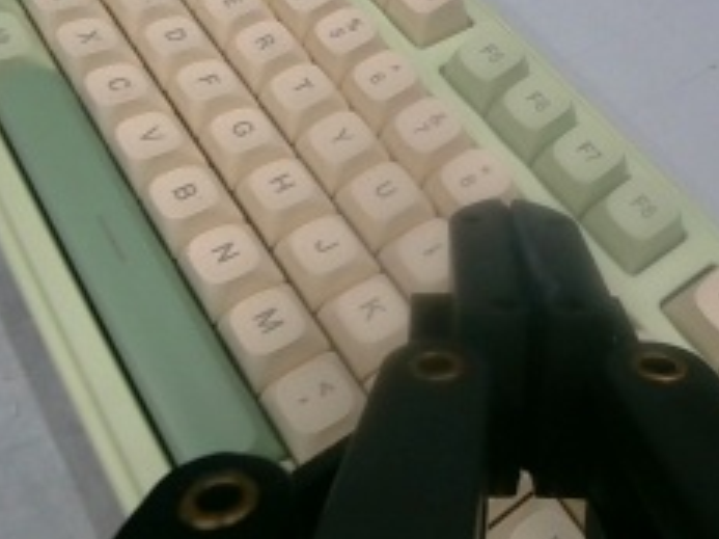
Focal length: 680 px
- the cream keys at x=306, y=222 z distance from camera (cm): 15.6
- dist point x=222, y=241 to point x=234, y=322 (cm): 2.0
- measured distance point x=10, y=310 to the cream keys at x=306, y=222 (cm): 7.6
